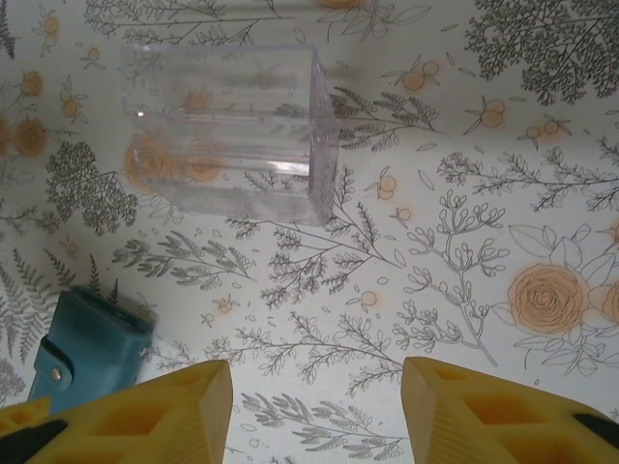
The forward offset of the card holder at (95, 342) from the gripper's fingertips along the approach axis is 13 cm.
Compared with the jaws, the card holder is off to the left.
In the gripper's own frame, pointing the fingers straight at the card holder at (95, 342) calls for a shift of 15 cm to the left and 10 cm down.
